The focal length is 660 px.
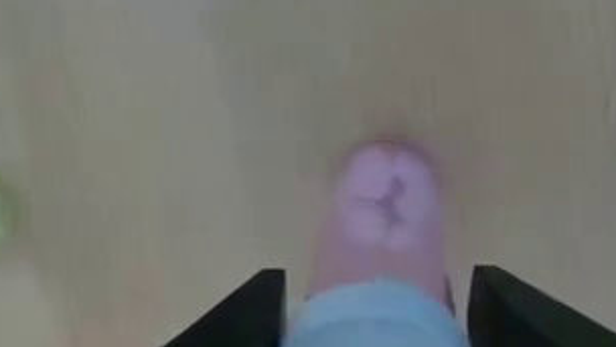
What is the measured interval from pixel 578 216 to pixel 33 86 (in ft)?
0.387

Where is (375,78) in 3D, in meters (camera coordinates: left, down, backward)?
(-0.013, -0.018, -0.128)

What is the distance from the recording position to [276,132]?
0.450 feet

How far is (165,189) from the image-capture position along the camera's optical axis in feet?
0.485

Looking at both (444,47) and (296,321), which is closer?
(296,321)

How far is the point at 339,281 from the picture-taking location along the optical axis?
0.300 ft

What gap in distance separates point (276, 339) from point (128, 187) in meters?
0.073

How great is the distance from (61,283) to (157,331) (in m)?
0.027

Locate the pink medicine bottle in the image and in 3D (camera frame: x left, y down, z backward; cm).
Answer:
(369, 299), at (-0.8, 1.6, -8.5)

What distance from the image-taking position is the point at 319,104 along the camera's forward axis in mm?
133

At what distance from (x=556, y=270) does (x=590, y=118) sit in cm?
3.4

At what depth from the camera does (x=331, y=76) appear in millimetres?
130

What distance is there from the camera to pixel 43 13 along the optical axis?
5.33 inches

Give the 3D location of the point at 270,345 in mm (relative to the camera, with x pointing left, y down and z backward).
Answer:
(5, 22, -85)

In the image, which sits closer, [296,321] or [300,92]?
[296,321]

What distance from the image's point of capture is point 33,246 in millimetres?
163

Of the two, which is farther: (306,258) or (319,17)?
(306,258)

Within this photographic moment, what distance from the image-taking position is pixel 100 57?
13.7 centimetres
